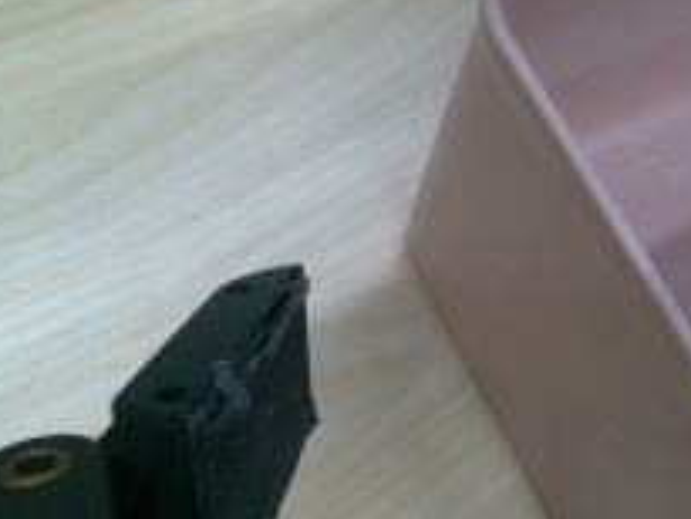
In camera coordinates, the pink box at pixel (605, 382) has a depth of 5.8 inches.
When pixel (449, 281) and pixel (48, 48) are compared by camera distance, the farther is pixel (48, 48).
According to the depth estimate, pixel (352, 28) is 11.1 inches from the camera.
